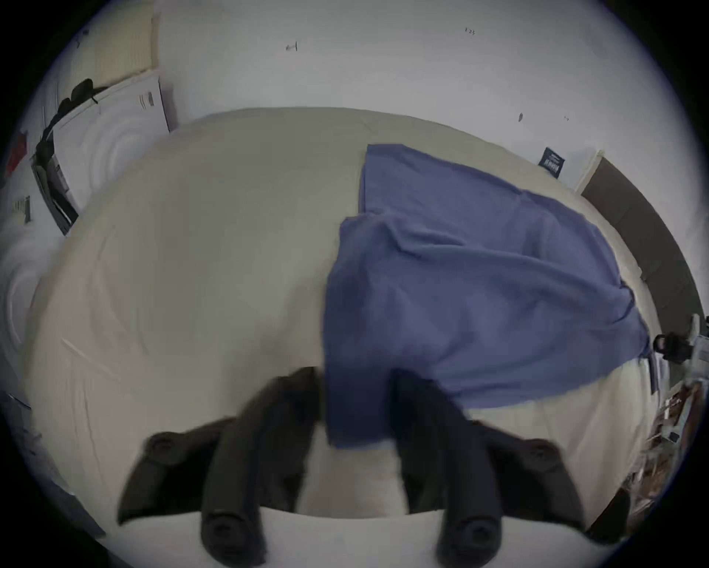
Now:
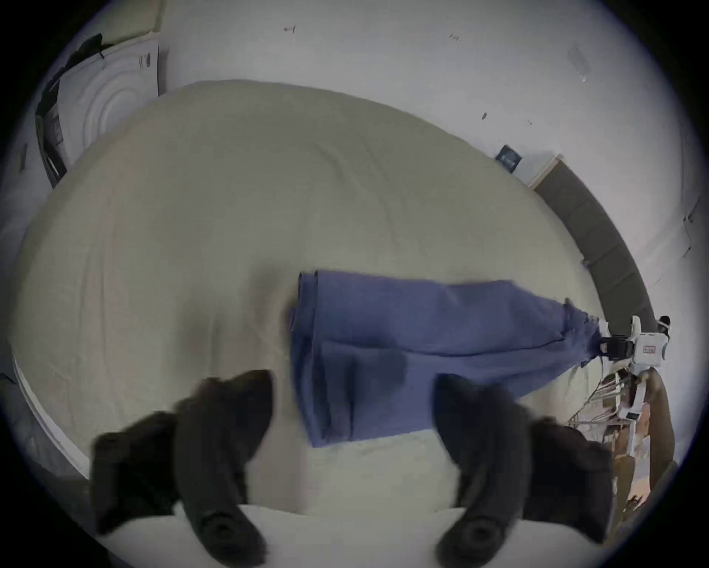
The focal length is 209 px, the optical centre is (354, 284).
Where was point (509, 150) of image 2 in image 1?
[551, 153]
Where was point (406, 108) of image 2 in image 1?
[436, 118]
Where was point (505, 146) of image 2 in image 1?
[547, 149]
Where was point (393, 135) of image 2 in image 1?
[432, 151]
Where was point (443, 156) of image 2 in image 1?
[494, 171]
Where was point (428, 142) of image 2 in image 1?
[473, 155]
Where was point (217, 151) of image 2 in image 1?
[194, 204]
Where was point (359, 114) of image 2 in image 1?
[385, 129]
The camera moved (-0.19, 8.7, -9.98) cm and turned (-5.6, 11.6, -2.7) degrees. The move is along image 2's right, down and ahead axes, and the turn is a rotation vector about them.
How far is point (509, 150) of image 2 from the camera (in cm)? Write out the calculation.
Same point in image 1: (551, 153)
Lens distortion: too large to triangulate
Depth by eye ≈ 82.2 cm
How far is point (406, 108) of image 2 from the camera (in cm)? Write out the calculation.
Same point in image 1: (436, 118)
Lens distortion: too large to triangulate
Depth by eye ≈ 72.0 cm
